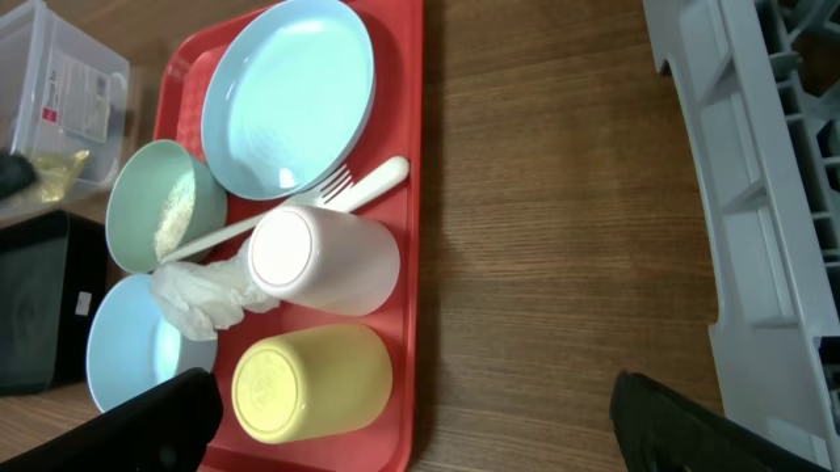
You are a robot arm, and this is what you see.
When the plate at [290, 92] is the comparison point, does the yellow cup at [313, 375] sit closer to the camera or farther from it? Answer: closer
how far and which way, in camera directions (left/right, up/down, forward/back), is the red tray at [369, 450] from the yellow cup at [313, 375]? [cm] Answer: right 2.4 / down 7.2 / forward 6.0
camera-relative depth of the white cup at [322, 251] versus the plate at [290, 92]: closer or farther? Answer: closer
The white cup at [322, 251] narrower than 4 centimetres? Answer yes or no. Answer: No.
In which horizontal direction must the plate at [290, 92] be translated to be centred in the frame? Answer: right
Is the yellow cup at [313, 375] less than 10 centimetres wide from edge to edge? Answer yes or no. Answer: Yes.
is the plate at [290, 92] down or up from the yellow cup at [313, 375] in the frame Answer: up
In image coordinates, must the white cup at [322, 251] move up or down to reach the yellow cup at [313, 375]? Answer: down
